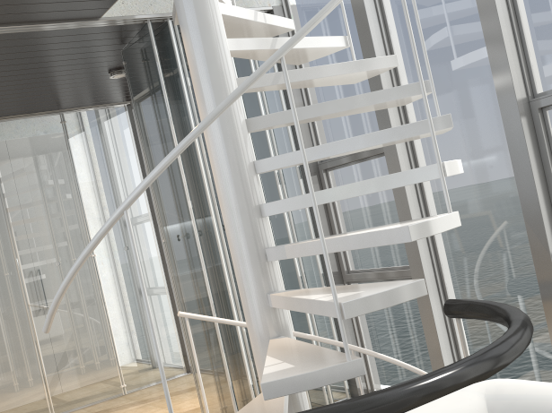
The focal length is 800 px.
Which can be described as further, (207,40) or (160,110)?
(160,110)

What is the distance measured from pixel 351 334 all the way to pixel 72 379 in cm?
301

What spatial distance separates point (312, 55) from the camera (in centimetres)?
436

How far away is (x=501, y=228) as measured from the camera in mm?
4149

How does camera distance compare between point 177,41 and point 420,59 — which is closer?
point 420,59

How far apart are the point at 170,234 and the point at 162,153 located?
1.83 ft

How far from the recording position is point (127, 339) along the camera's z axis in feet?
24.2

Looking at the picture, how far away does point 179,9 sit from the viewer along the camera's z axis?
360 centimetres

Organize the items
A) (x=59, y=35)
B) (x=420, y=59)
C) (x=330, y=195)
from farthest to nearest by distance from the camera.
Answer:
(x=59, y=35) > (x=420, y=59) > (x=330, y=195)

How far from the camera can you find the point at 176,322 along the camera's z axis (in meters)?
7.73

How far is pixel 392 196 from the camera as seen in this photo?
483cm

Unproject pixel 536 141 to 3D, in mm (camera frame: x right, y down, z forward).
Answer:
(1236, -306, 3804)

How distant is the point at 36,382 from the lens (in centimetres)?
696

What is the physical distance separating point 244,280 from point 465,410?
1.54 meters

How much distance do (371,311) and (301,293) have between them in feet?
1.92

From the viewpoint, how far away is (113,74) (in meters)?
6.22

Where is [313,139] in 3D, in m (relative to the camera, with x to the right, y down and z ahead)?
(0.25, -0.45, 5.37)

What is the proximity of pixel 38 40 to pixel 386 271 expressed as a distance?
2.58m

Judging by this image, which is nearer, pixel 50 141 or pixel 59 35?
pixel 59 35

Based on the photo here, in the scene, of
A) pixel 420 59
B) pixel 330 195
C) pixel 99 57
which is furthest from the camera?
pixel 99 57

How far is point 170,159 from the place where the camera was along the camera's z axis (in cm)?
268

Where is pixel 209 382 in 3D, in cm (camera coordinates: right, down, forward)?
(-44, 116, 521)

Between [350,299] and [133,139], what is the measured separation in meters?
5.32
